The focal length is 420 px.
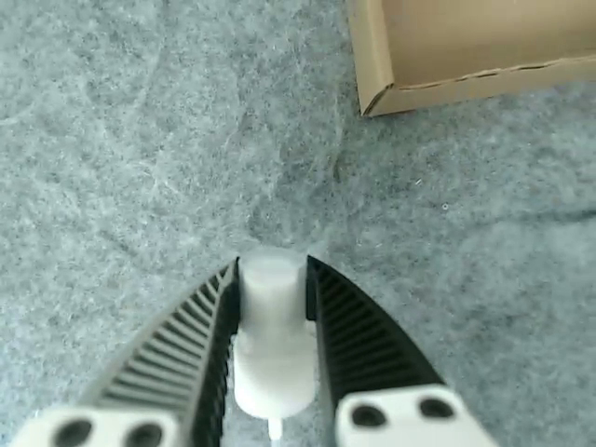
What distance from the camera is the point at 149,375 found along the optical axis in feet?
0.288

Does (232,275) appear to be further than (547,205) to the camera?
No

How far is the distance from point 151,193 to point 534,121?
0.179 meters

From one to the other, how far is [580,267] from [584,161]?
0.155ft

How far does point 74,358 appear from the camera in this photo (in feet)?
0.698

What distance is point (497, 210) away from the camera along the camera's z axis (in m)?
0.190

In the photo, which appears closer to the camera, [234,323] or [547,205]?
[234,323]

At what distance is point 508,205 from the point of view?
0.623 feet

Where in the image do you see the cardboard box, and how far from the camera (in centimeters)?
(373, 56), 14.5 centimeters

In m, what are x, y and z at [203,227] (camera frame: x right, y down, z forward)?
(-0.046, 0.000, 0.201)

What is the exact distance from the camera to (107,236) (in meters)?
0.205

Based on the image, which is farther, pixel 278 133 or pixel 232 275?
pixel 278 133

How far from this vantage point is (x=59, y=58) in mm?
202

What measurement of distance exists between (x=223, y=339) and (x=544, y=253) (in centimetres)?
15.6

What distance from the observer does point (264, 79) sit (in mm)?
195

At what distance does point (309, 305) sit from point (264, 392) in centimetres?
3.4

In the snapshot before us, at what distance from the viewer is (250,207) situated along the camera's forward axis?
0.652 ft

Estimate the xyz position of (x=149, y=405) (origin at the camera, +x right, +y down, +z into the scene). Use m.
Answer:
(-0.028, 0.034, 0.081)
